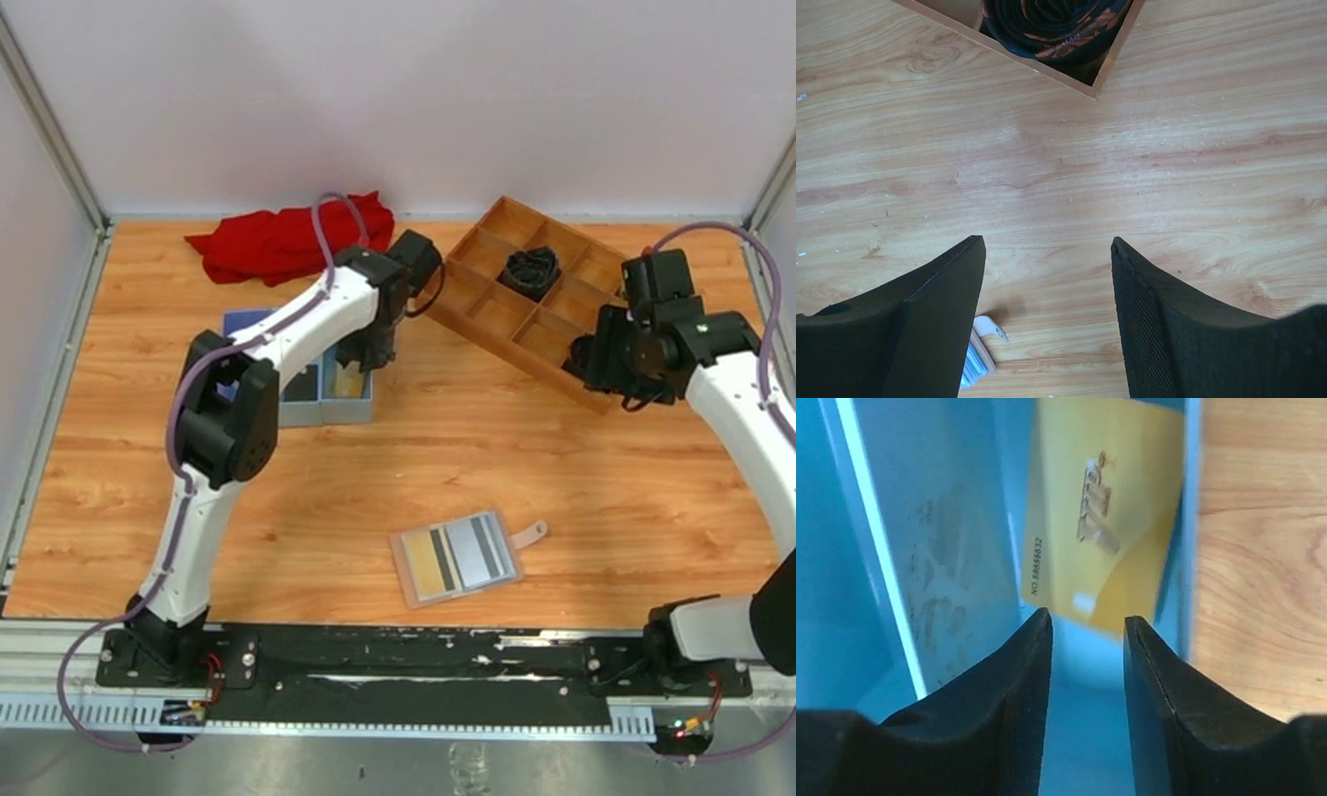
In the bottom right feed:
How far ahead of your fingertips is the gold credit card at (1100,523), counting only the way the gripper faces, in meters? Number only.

0.044

